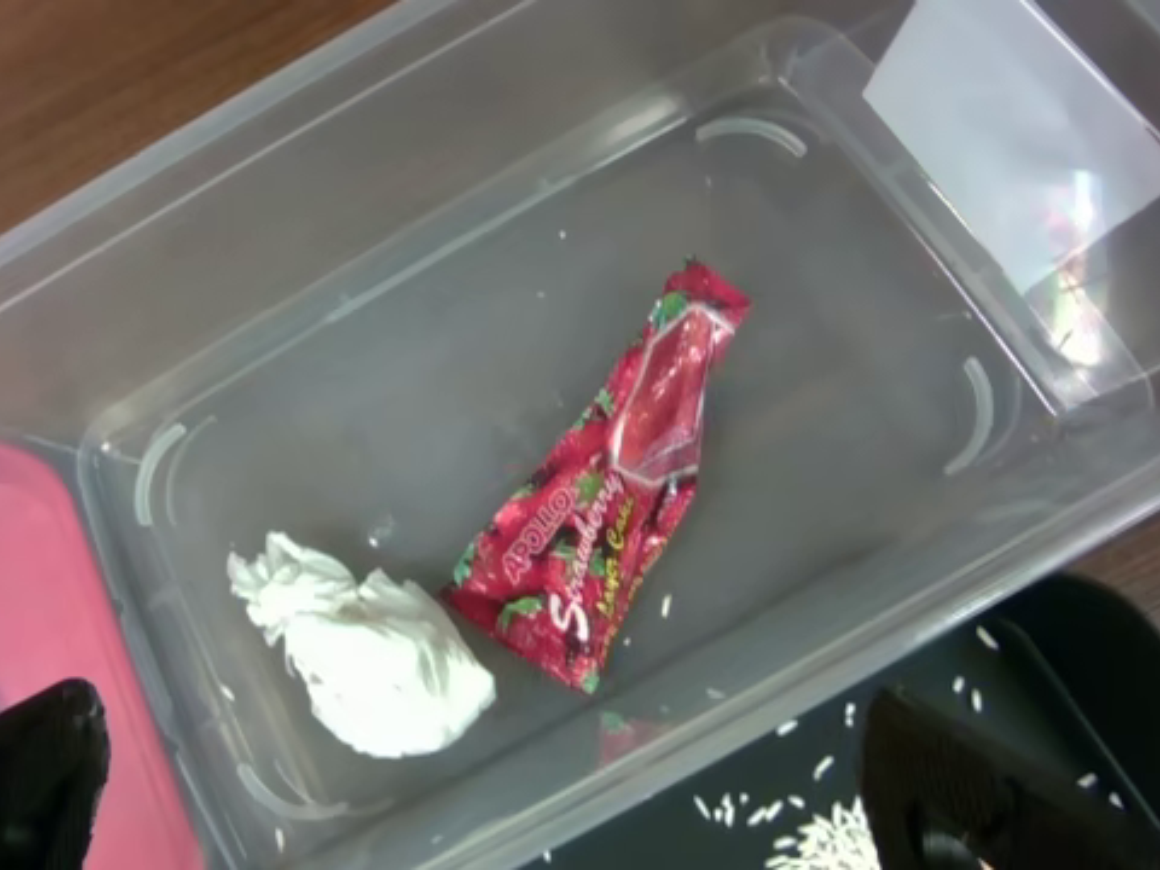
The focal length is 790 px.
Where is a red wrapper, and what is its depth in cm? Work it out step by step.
Location: (610, 494)
Opposite edges: (514, 650), (710, 269)
Span in pixels = √((710 − 514)² + (650 − 269)²) = 428 px
True span ≈ 13.4 cm
Distance = focal length × true span ÷ span in pixels = 790 × 13.4 ÷ 428 = 24.7 cm
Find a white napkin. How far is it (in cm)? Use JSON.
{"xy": [361, 641], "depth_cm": 21.5}
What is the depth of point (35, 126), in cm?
33.8
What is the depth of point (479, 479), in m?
0.266
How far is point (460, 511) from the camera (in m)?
0.264
